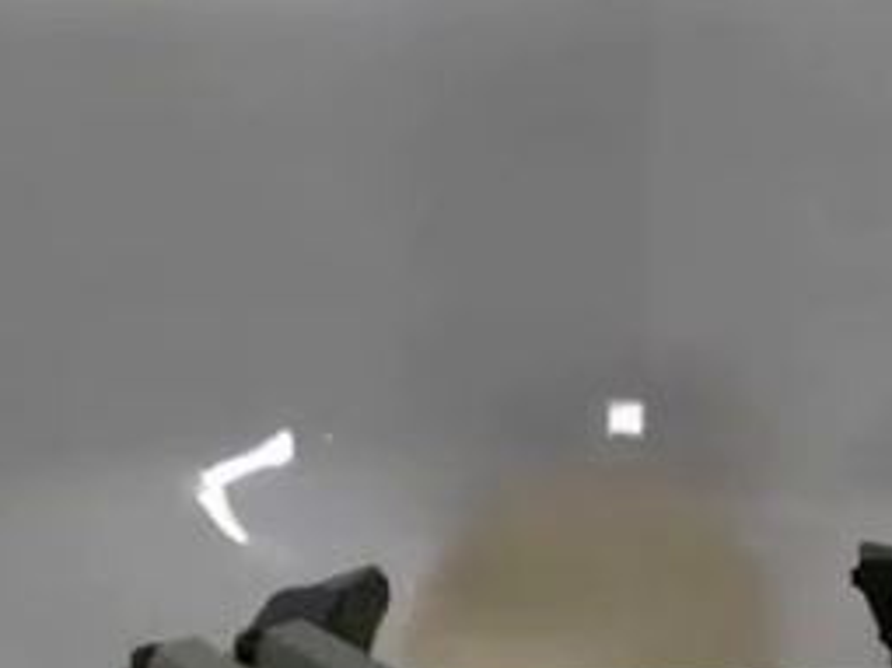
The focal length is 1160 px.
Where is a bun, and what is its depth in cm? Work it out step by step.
Position in the image: (610, 568)
Opposite edges: (425, 578), (771, 578)
Apparent size = 771 - 425 = 346 px
Real size ≈ 8.0 cm
Depth = focal length × real size / apparent size = 1160 × 8.0 / 346 = 26.8 cm
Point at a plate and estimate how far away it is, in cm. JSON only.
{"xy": [414, 106], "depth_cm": 25.0}
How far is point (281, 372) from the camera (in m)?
0.25
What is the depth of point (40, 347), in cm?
23.9
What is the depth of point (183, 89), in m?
0.24
